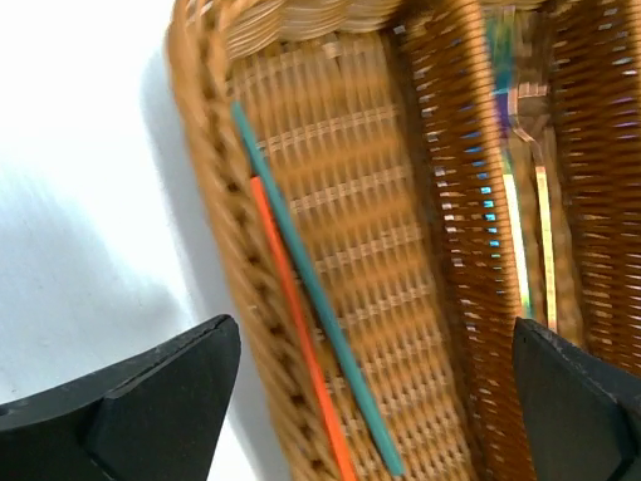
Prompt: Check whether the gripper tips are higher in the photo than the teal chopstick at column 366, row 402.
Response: yes

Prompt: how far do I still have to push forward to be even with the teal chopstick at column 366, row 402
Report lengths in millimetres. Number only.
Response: 19

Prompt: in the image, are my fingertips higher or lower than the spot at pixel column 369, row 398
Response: higher

